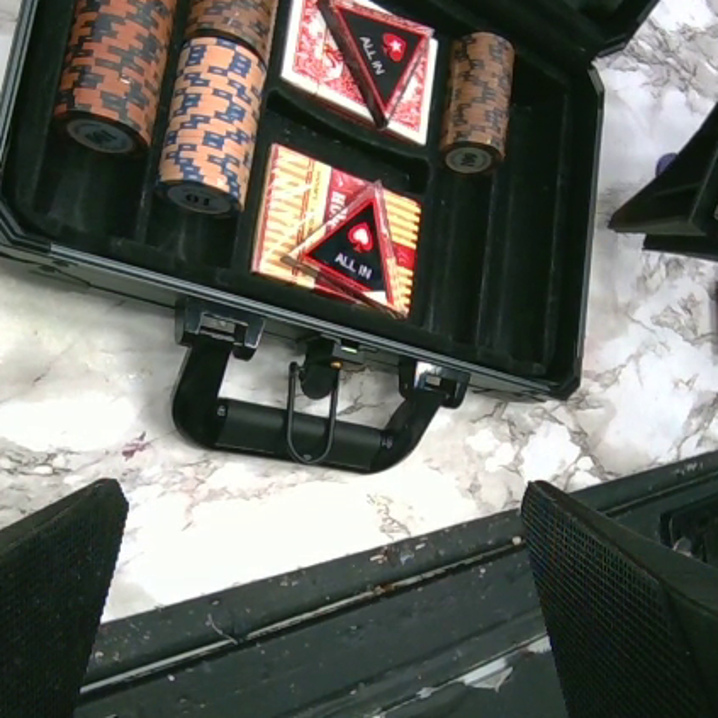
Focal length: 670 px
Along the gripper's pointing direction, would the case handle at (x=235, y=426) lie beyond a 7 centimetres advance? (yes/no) yes
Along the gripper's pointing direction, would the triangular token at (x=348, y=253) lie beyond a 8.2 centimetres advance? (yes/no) yes
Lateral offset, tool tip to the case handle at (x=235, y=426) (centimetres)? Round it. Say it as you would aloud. five centimetres to the left
